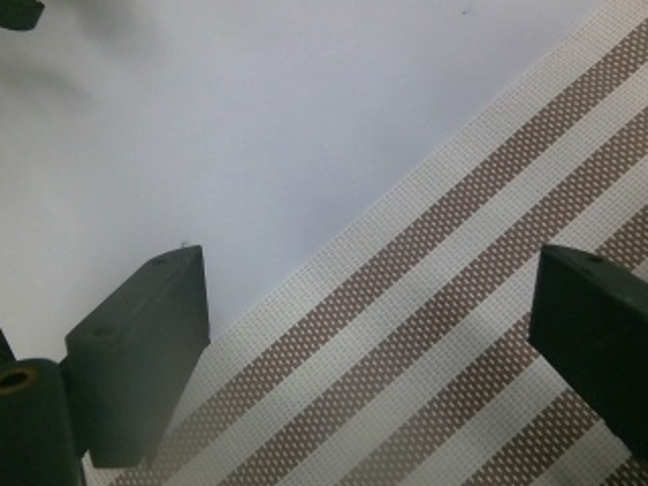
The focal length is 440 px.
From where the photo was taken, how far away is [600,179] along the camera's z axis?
0.467 ft

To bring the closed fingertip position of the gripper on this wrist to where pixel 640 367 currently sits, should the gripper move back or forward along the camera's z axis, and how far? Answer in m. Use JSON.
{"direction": "back", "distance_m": 0.046}

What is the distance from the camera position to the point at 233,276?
0.16m

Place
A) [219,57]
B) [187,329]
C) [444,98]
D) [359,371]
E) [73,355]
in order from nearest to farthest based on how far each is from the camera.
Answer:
[73,355] < [187,329] < [359,371] < [444,98] < [219,57]

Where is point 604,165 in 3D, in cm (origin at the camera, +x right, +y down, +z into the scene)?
(9.3, -2.6, 14.3)

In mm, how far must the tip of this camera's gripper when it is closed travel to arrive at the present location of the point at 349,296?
36

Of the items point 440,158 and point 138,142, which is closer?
point 440,158

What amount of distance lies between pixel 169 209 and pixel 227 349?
0.06 meters

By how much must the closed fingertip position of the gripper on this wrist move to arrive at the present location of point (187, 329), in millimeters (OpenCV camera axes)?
(-36, 8, -27)

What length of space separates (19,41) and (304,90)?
0.15 meters

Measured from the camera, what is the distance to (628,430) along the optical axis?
0.07m

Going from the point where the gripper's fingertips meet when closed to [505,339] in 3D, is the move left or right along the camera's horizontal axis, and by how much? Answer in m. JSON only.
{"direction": "right", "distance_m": 0.046}

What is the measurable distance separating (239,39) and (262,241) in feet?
0.30

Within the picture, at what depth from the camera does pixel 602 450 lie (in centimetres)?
12.2

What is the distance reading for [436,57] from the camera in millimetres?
167

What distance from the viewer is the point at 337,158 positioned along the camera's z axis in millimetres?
162

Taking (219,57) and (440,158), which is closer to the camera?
(440,158)

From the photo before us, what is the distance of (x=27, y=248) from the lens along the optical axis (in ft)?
0.58

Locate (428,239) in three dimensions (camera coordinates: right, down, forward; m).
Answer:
(0.035, -0.001, 0.148)

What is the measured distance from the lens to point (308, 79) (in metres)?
0.17

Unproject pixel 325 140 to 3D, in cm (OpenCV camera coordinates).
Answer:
(0.0, -3.8, 16.5)

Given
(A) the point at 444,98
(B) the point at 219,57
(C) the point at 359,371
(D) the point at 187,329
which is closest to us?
(D) the point at 187,329

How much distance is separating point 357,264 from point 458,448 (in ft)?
0.21

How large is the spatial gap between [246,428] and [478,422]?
73 mm

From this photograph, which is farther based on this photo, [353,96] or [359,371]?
[353,96]

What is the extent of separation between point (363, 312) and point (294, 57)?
0.351ft

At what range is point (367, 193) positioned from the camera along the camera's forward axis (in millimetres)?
156
